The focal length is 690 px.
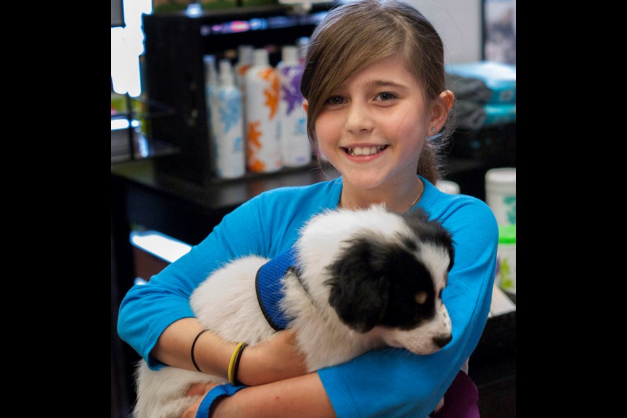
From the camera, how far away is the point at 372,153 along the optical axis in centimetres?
123

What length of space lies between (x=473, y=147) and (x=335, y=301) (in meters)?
1.87

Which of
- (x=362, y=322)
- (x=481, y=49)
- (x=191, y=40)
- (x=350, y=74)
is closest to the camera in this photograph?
(x=362, y=322)

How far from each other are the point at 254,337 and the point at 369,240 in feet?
0.95

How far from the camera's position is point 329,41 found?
4.18 feet

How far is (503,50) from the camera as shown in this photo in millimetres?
3205

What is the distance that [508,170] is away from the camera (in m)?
2.56

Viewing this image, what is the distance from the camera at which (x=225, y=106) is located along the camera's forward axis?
2279 millimetres

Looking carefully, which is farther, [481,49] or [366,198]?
[481,49]

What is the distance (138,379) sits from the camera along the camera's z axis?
4.42 ft

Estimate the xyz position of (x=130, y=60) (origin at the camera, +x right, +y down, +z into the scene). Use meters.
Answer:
(-0.66, -0.54, 2.49)

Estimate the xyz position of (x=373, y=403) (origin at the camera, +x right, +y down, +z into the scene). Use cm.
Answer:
(9, 29, 103)

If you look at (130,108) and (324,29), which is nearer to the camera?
(324,29)

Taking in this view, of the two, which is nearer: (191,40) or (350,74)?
(350,74)

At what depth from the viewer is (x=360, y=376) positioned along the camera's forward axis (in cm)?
105

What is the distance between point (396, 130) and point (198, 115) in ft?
3.97

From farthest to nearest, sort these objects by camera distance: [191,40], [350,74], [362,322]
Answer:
[191,40], [350,74], [362,322]

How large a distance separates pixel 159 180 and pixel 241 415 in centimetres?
149

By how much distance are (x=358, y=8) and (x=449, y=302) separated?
0.58m

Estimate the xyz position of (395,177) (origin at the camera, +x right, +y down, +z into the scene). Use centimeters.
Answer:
(15, -6, 130)

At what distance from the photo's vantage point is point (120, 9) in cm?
218

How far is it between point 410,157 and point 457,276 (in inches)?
9.7

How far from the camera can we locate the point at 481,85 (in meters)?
2.78
